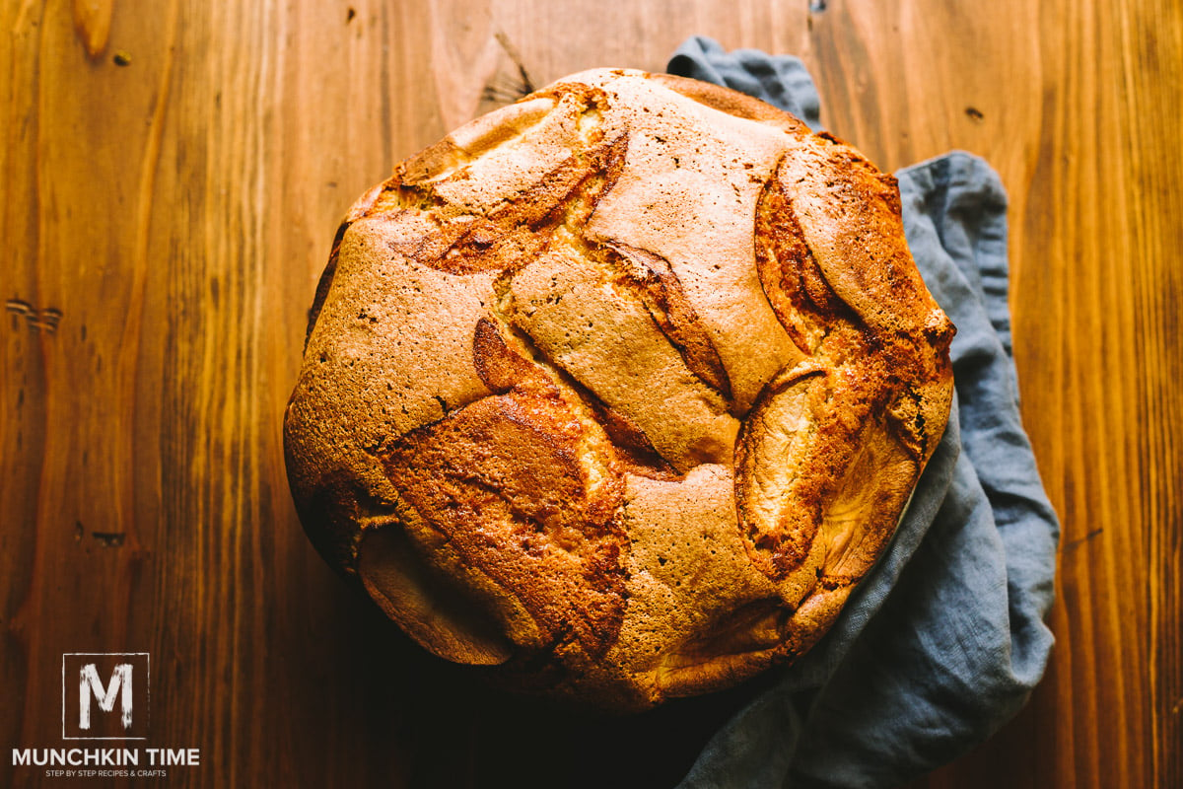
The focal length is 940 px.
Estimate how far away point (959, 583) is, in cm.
42.5
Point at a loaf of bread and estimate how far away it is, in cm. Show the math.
Location: (620, 387)
Endpoints: (313, 538), (904, 250)
Apparent size = sqrt((904 - 313)^2 + (538 - 250)^2) = 657 px
Actual size ≈ 25.0 cm
Distance = focal length * actual size / apparent size = 940 * 25.0 / 657 = 35.8 cm
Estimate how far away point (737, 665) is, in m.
0.367
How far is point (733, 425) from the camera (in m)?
0.355
